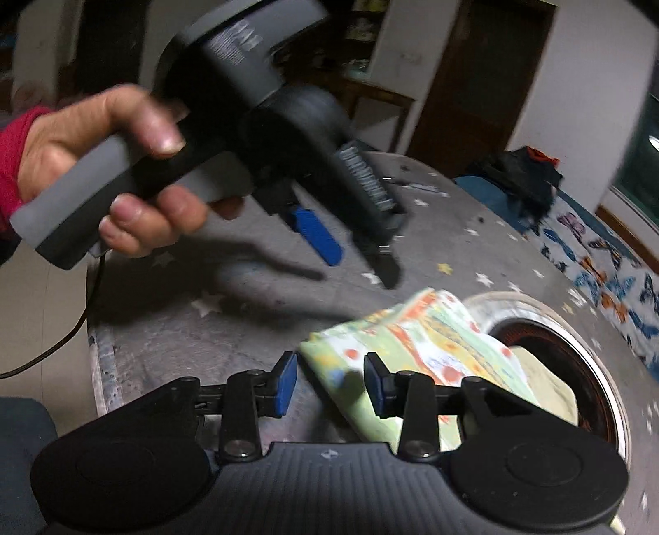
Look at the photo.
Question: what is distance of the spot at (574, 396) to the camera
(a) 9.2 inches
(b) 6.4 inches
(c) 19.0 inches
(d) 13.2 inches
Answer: a

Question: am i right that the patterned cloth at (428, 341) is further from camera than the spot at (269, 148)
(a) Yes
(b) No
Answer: a

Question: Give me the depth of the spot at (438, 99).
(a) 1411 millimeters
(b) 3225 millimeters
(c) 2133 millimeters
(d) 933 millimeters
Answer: c

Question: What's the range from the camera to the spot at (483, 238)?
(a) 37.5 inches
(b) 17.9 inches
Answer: b

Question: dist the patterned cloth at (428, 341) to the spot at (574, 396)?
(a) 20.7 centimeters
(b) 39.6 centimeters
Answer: a

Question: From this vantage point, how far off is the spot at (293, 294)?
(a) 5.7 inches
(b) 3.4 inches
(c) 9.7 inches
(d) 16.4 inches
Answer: c

